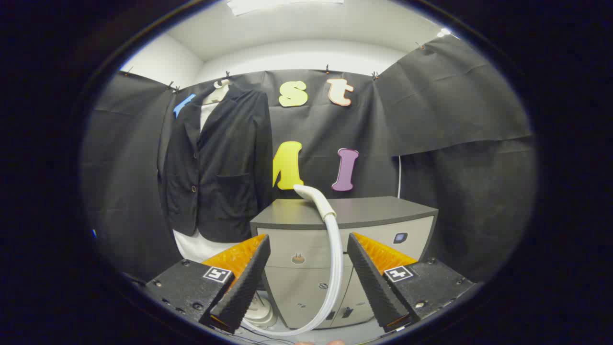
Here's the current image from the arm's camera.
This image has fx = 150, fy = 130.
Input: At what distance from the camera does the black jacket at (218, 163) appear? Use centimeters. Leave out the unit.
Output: 42.1
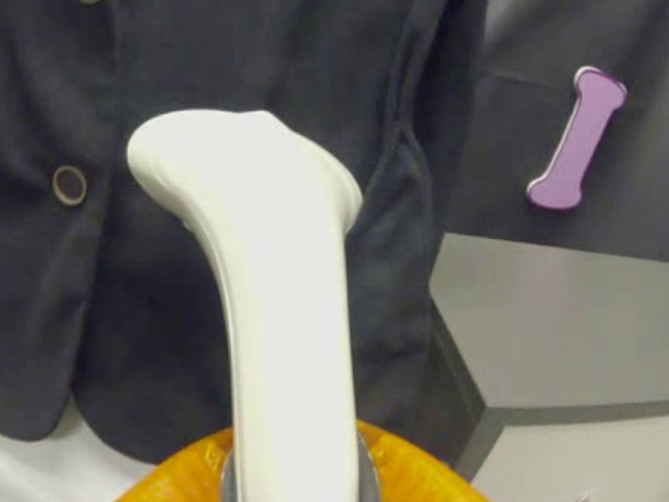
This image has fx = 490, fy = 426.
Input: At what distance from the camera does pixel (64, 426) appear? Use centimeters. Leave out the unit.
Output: 27.2
